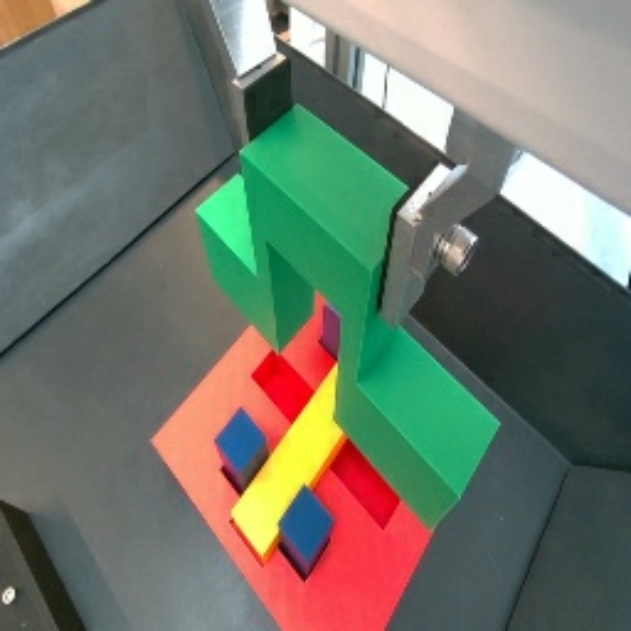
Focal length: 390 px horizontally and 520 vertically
**Is the surface at (301, 232) farther from the camera than the surface at (158, 80), or is it the other way around?**
surface at (158, 80)

**How far is it from the surface at (602, 250) over to the surface at (28, 267)? Report lengths in m. Leave out the unit.**
0.718

**Please determine how far apart the surface at (178, 151) and the surface at (301, 232) are. Report lengths in m. Leave out the unit.**
0.473

